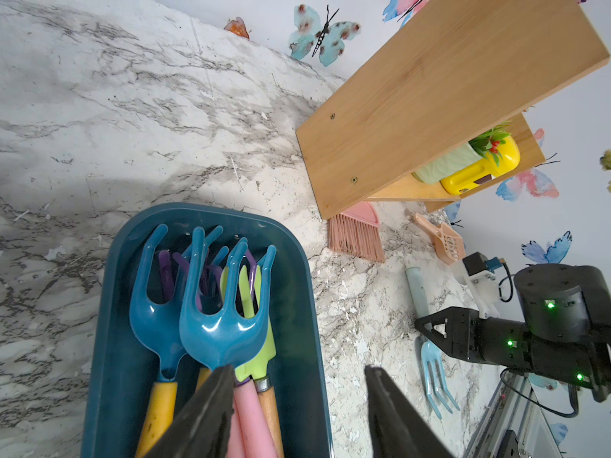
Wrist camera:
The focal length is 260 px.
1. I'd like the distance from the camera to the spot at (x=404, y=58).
around 30.4 cm
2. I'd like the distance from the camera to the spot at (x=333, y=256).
around 38.3 cm
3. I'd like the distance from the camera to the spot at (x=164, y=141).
around 28.2 cm
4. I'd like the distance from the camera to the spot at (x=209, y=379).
around 8.1 cm
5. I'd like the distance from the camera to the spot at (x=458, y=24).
around 26.8 cm
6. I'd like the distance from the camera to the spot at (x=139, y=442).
around 17.6 cm
